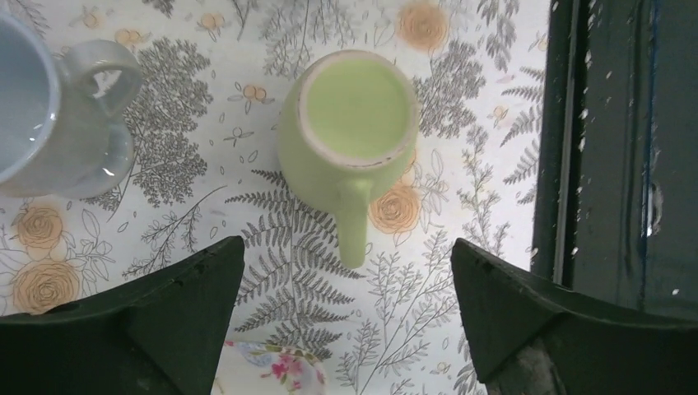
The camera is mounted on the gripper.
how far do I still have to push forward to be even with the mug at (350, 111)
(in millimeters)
53 mm.
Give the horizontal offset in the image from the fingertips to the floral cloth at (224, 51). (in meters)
0.091 m to the left.
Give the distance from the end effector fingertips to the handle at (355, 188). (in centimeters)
3.0 cm.
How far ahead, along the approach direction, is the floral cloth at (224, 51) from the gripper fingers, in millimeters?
169 mm.
